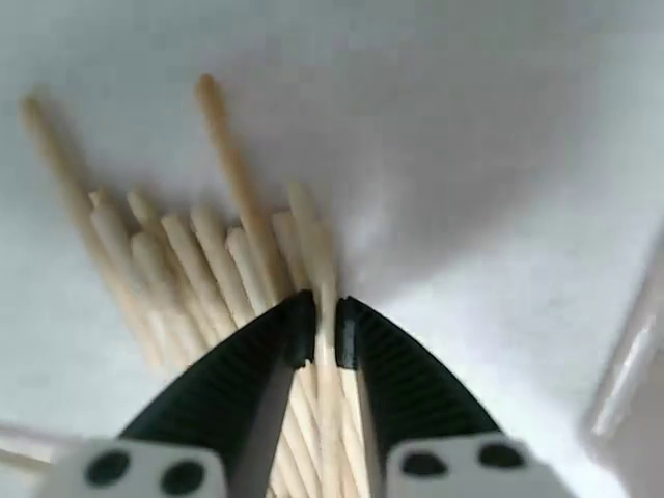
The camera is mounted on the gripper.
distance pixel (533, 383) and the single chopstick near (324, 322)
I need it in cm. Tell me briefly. Just about 7.4cm.
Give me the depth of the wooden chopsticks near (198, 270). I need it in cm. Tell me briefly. 12.9cm.
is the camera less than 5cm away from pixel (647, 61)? Nope.
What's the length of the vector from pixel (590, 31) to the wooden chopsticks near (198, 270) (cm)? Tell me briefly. Around 11.2cm, point to point.
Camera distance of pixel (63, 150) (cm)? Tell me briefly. 11.9cm from the camera.
